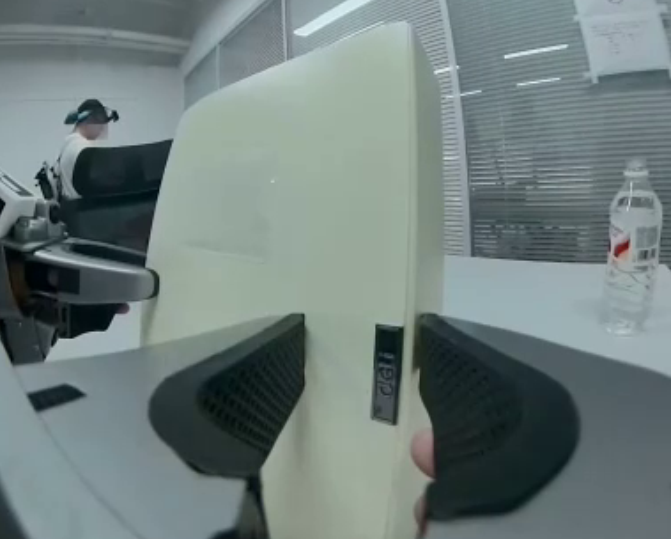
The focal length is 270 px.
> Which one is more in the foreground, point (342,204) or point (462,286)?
The closer one is point (342,204).
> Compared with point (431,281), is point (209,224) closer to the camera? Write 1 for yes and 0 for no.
0
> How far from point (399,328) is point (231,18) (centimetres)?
The distance is about 292.8 centimetres.
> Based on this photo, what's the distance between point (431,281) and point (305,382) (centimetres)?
I'd say 6.7 centimetres.
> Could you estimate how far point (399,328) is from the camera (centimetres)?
It's about 9.7 centimetres away.
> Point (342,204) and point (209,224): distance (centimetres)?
Around 8.0 centimetres.
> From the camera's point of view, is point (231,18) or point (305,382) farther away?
It would be point (231,18).
